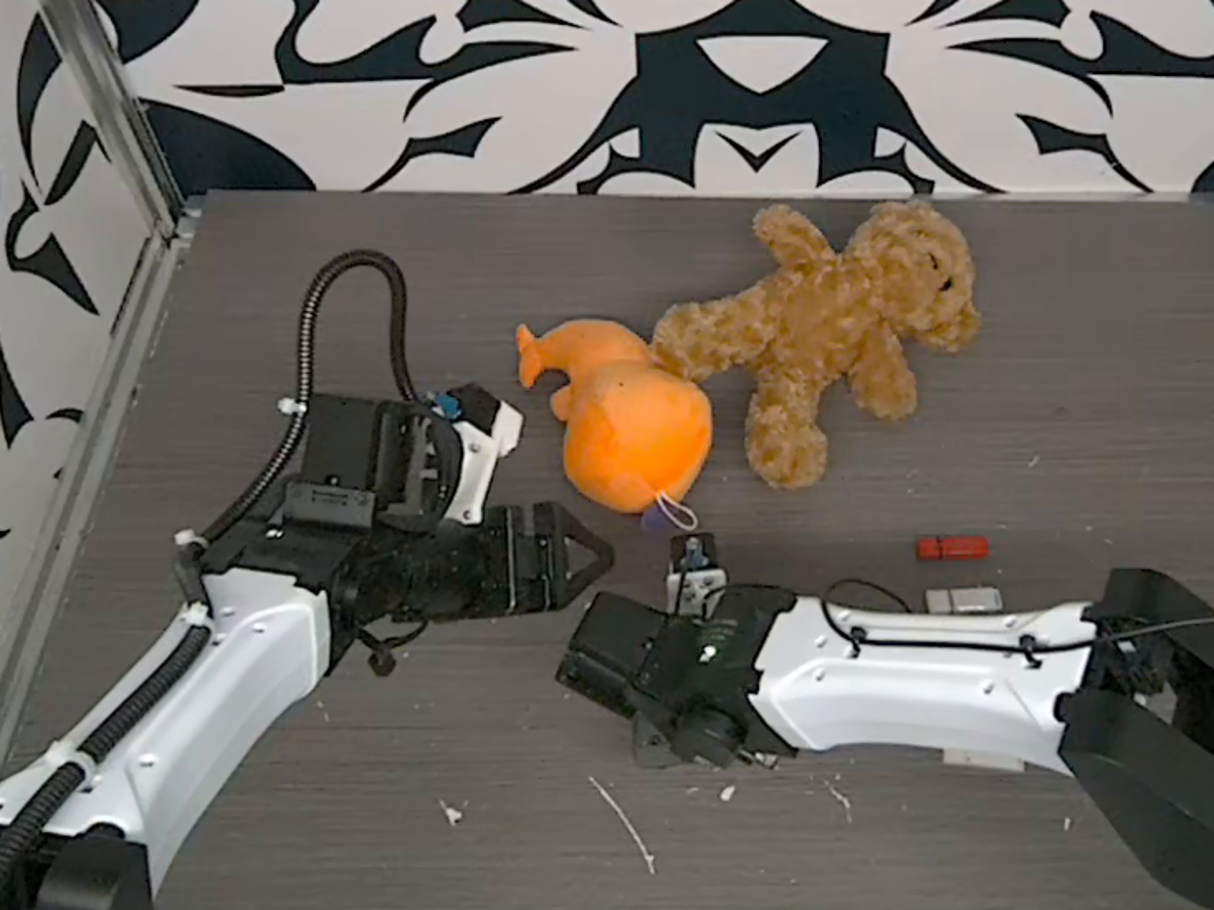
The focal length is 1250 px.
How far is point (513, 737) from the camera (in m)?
0.898
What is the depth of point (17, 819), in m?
0.432
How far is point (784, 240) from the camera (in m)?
1.052
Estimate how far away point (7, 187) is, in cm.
100.9
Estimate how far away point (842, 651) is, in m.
0.603
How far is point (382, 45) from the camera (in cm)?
112.8
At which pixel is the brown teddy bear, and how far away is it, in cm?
(857, 306), 106.1 cm
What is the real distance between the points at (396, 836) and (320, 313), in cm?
39.7
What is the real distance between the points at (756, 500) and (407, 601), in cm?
35.3
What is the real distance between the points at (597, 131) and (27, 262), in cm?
50.8
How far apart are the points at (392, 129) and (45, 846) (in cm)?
84.7
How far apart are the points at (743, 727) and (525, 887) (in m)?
0.294
